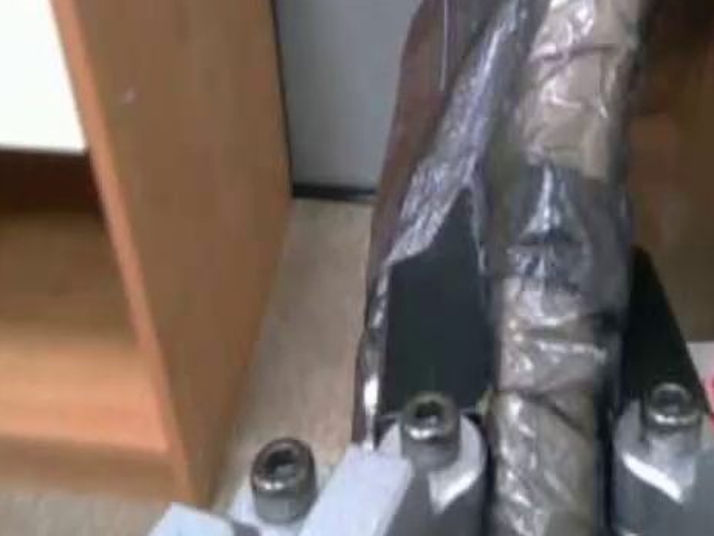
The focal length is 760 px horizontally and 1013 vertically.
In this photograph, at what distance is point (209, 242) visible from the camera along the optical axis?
1.957 feet

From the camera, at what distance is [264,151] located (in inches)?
28.25

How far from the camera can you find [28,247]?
0.730 metres

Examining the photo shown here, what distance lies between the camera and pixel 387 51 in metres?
0.718

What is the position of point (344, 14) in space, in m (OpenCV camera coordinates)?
(-0.010, -0.178, 0.705)

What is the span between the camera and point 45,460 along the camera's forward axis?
633 mm

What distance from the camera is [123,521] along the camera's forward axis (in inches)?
24.93

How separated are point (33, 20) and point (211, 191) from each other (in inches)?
8.17

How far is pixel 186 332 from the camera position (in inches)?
22.10

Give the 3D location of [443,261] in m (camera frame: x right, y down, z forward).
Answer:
(0.015, -0.001, 0.129)

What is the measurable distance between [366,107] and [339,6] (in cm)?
9.0

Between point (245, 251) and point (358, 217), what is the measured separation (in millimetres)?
166

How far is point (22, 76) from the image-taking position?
1.360 feet

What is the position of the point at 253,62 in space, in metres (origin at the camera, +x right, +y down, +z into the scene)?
(-0.088, -0.135, 0.668)

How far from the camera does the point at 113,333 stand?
2.184ft
